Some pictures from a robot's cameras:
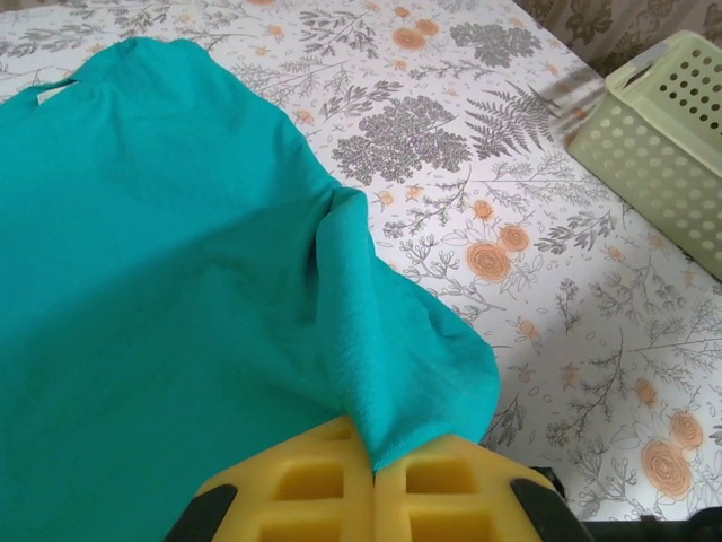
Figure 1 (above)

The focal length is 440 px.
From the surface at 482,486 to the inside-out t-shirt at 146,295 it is 11.2 inches.
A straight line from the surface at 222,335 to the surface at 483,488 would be 9.7 inches long.
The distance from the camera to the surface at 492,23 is 22.7 inches.
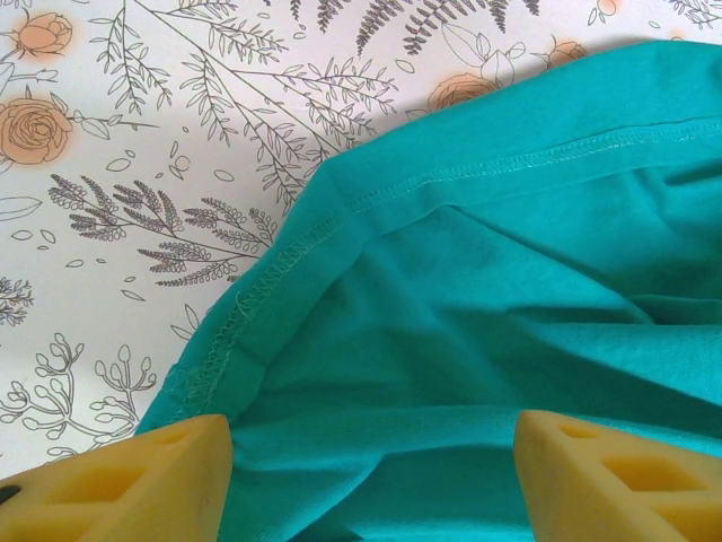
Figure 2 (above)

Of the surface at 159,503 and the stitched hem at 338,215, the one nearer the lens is the surface at 159,503.
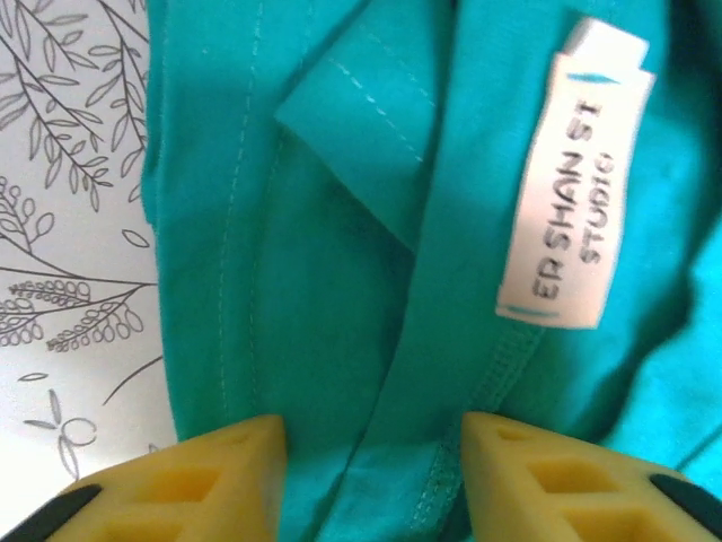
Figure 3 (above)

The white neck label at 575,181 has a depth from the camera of 3.0 inches.
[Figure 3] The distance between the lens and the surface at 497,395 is 3.4 inches.
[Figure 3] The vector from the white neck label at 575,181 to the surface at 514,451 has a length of 1.9 inches.
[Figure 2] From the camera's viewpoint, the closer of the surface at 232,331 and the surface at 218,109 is the surface at 232,331.
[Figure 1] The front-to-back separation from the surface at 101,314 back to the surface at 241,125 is 3.1 inches.
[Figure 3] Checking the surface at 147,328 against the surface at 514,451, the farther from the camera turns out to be the surface at 147,328.
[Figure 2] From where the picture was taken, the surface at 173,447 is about 3.0 inches away.
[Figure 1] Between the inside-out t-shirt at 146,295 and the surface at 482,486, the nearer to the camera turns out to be the surface at 482,486.
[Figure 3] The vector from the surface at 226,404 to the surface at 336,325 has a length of 1.1 inches.
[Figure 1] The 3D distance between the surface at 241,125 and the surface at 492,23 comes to 15.8 inches.
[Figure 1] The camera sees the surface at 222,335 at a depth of 11.2 inches.
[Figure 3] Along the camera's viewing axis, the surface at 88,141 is 3.4 inches out.
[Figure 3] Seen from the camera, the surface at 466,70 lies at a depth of 2.9 inches.
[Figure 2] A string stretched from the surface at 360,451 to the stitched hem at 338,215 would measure 3.2 inches.
